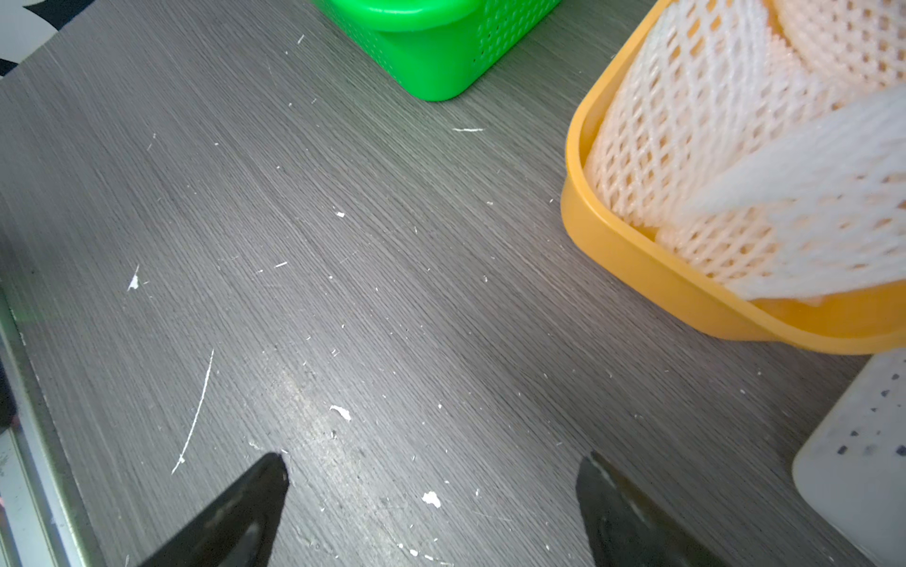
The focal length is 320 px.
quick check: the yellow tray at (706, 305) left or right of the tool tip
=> right
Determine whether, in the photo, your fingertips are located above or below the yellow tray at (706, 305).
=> below
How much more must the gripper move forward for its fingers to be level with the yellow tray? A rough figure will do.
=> about 7 centimeters
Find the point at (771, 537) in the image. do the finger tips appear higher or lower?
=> higher
